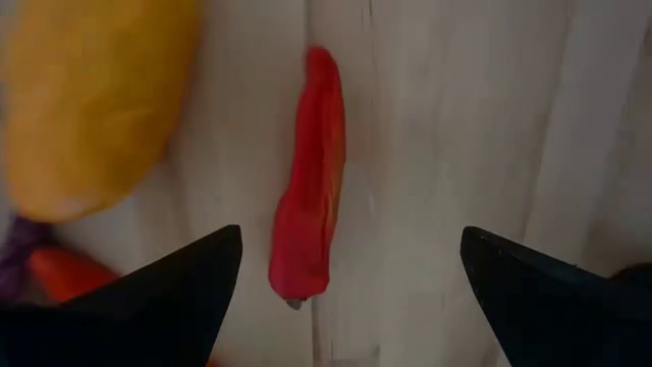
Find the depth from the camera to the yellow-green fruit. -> About 4.3 in.
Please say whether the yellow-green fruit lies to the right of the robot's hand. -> No.
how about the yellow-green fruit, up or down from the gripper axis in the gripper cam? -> Up.
